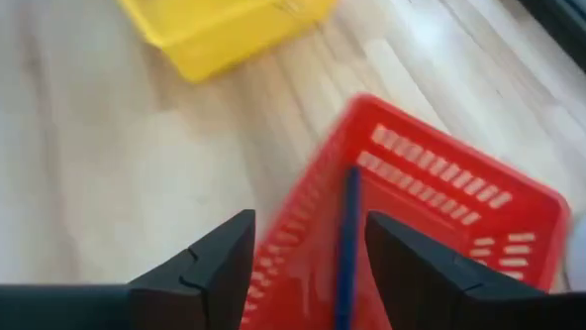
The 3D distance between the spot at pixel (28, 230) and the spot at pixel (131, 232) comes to 2.4 in.
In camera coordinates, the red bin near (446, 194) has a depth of 7.4 in.
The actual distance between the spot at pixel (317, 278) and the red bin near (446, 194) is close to 3.5 in.
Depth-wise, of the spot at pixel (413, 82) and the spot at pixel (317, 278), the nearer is the spot at pixel (317, 278).
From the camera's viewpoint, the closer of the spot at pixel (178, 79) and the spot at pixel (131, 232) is the spot at pixel (131, 232).
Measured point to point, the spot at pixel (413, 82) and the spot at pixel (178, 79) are 6.9 in apart.
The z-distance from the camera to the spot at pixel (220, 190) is 8.0 in.
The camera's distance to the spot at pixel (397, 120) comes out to 6.6 in.
